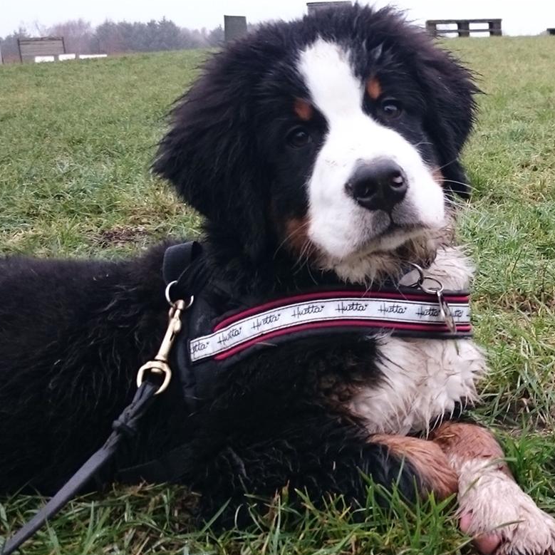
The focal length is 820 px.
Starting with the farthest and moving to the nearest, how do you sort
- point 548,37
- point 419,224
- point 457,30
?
point 457,30 > point 548,37 > point 419,224

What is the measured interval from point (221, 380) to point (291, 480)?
33 cm

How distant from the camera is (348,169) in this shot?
220 cm

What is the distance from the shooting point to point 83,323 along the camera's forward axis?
2460 millimetres

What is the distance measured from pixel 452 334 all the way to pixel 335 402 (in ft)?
1.46

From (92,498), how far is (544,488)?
49.7 inches

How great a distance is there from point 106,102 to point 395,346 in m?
10.0

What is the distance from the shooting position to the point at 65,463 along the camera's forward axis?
7.81ft

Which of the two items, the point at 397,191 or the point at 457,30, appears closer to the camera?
the point at 397,191

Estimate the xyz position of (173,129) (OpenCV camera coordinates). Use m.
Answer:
(-0.33, -0.47, 2.60)

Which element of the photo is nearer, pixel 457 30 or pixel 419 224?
pixel 419 224

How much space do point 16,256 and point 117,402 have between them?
34.1 inches

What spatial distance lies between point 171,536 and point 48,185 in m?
4.26

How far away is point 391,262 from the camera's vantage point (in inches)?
98.5

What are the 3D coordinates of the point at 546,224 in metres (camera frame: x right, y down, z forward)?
(1.43, -0.28, 4.42)

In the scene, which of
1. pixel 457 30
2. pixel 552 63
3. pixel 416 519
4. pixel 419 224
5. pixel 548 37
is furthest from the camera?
pixel 457 30

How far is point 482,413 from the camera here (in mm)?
2737

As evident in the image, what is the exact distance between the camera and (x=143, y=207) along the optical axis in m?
5.27

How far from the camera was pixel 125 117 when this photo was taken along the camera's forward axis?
9.73 m

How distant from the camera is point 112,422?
2320 mm

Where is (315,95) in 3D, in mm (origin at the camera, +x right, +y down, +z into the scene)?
(107, -517, 2349)

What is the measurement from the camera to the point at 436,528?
6.23ft

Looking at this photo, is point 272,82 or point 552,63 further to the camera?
point 552,63
